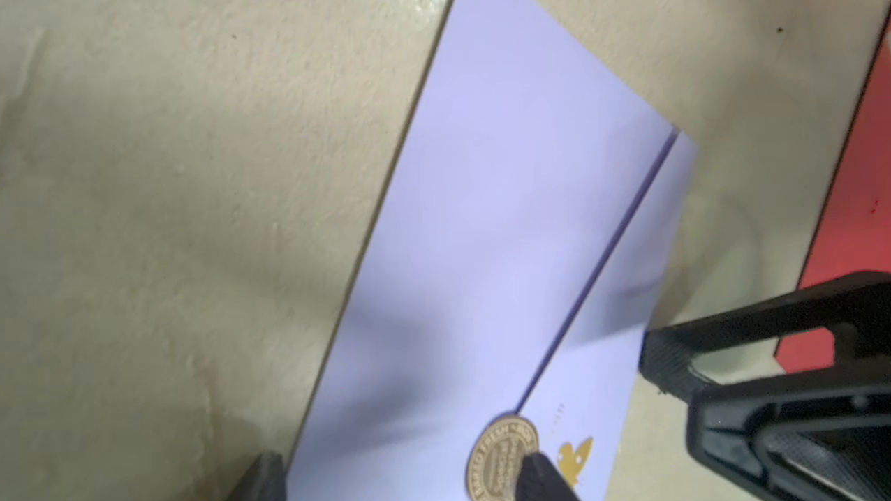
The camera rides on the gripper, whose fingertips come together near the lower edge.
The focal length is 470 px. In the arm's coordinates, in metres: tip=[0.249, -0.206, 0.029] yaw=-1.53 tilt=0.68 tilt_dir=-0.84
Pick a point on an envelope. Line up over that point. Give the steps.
Envelope: pixel (524, 227)
Going straight down, the gripper lands at: (374, 441)
Offset right in the image ≈ 0.045 m
Offset up in the image ≈ 0.044 m
Image right, in the arm's axes = (cos(yaw), sin(yaw)) = (cos(-1.53), sin(-1.53)) = (0.041, -0.999)
Image up, in the arm's axes = (-sin(yaw), cos(yaw)) = (0.999, 0.041)
Move = offset right * image right + offset up * image up = 0.045 * (0.041, -0.999) + 0.044 * (0.999, 0.041) = (0.046, -0.043) m
New position = tip + move = (0.249, -0.206) + (0.046, -0.043) = (0.295, -0.249) m
Distance to move = sqrt(0.046^2 + (-0.043)^2) = 0.063 m
Lined up already (within 0.02 m)? 0.063 >= 0.02, so no
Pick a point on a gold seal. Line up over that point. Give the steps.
Gold seal: pixel (506, 442)
Going straight down, the gripper lands at: (374, 441)
Offset right in the image ≈ 0.041 m
Offset up in the image ≈ -0.012 m
Image right, in the arm's axes = (cos(yaw), sin(yaw)) = (cos(-1.53), sin(-1.53)) = (0.041, -0.999)
Image up, in the arm's axes = (-sin(yaw), cos(yaw)) = (0.999, 0.041)
Move = offset right * image right + offset up * image up = 0.041 * (0.041, -0.999) + (-0.012) * (0.999, 0.041) = (-0.010, -0.041) m
New position = tip + move = (0.249, -0.206) + (-0.010, -0.041) = (0.239, -0.247) m
Distance to move = sqrt((-0.010)^2 + (-0.041)^2) = 0.042 m
Lined up already (within 0.02 m)? 0.042 >= 0.02, so no
